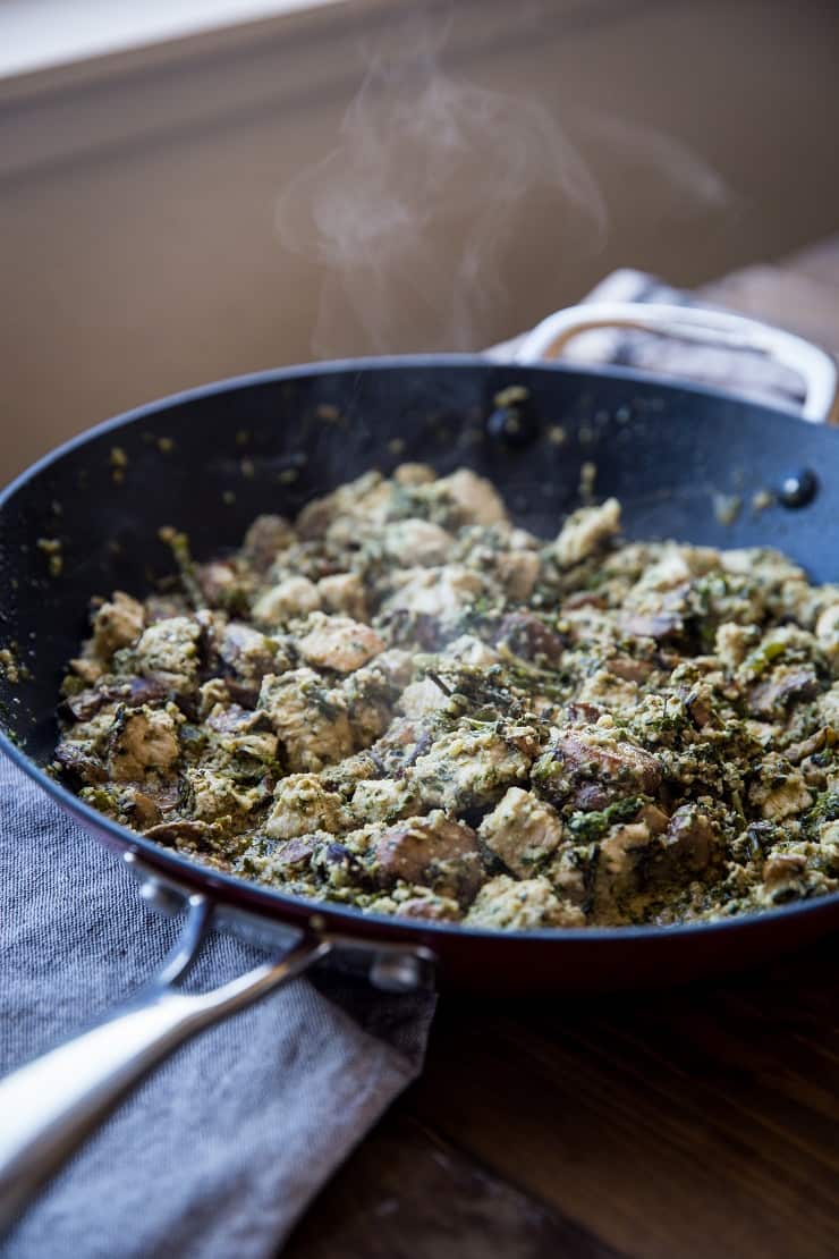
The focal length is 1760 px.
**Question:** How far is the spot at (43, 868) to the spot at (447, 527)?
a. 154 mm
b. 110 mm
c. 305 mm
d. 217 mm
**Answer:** d

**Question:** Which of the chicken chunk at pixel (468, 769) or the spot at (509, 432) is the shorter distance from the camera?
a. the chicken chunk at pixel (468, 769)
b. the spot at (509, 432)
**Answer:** a

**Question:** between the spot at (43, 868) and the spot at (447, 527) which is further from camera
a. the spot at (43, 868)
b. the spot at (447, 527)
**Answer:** b

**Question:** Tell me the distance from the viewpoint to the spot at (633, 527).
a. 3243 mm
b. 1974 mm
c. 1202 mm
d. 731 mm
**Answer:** d

